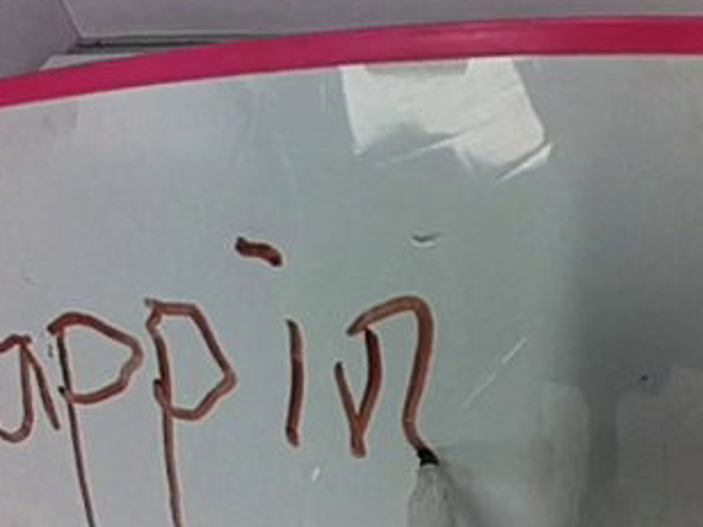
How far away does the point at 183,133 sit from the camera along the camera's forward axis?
0.138 meters

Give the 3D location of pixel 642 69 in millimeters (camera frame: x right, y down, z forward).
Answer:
(43, -30, 111)

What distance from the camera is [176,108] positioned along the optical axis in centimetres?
13.7

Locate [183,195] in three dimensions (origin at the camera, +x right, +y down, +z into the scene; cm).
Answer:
(-3.1, -1.3, 14.3)

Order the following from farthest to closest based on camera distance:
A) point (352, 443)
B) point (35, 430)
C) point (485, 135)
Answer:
point (35, 430) → point (352, 443) → point (485, 135)

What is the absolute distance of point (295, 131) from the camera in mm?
132

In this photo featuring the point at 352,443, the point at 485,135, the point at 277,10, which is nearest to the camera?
the point at 485,135

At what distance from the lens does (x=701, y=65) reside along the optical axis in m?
0.108

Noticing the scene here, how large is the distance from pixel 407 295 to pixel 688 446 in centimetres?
5.7

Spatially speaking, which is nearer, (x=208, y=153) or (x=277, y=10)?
(x=208, y=153)

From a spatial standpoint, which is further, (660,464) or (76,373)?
(76,373)

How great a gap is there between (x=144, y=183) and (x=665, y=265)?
0.307 ft

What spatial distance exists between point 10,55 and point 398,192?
0.745m

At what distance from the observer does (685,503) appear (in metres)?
0.130

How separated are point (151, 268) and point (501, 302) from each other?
0.067 m

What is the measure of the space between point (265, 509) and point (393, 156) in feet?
0.264

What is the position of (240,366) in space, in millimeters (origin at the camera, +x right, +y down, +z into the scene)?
(-22, 20, 150)

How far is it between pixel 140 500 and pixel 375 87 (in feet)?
0.354

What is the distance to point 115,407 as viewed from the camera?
16.4 centimetres

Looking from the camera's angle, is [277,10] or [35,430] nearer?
[35,430]

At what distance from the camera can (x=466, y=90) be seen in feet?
0.395

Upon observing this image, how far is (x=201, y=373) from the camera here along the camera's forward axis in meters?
0.154

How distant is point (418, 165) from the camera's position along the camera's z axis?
0.127 m
